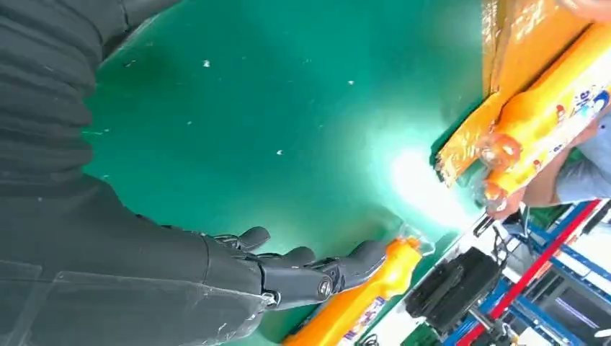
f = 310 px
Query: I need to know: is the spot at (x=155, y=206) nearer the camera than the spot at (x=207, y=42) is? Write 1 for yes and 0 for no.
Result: 0
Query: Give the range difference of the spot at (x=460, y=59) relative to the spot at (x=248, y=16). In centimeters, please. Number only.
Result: 15.5
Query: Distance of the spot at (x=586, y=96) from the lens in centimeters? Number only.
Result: 42.2
